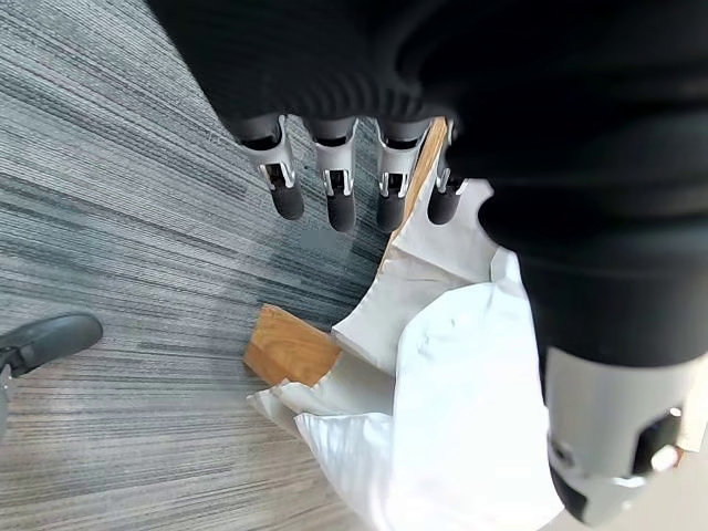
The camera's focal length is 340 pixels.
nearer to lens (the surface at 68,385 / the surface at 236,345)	surface at 68,385
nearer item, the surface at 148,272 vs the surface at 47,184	surface at 47,184
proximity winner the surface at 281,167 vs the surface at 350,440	surface at 281,167
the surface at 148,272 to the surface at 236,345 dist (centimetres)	22.5
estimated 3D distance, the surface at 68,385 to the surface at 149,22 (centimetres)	56.8
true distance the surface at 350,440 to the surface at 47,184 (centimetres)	54.5
